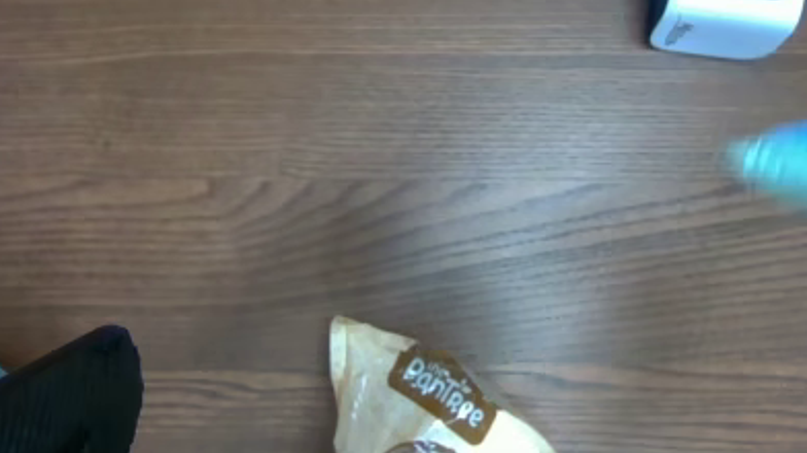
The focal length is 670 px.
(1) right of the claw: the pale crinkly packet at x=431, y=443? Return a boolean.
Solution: False
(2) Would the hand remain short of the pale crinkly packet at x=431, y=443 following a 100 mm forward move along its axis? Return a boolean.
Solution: True
